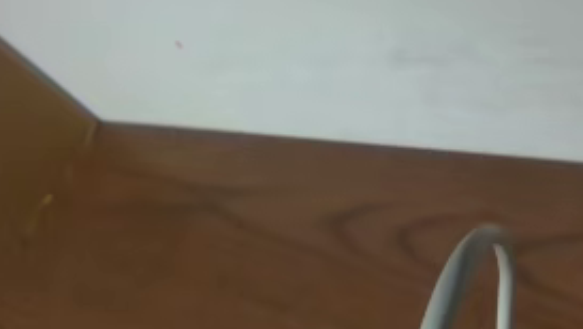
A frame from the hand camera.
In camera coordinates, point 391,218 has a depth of 27.9 inches.
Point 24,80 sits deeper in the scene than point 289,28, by 15.3 inches.
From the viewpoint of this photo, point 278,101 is 31.5 inches away.
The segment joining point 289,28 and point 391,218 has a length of 8.5 inches.
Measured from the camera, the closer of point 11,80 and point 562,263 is point 562,263.
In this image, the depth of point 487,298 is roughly 23.5 inches.
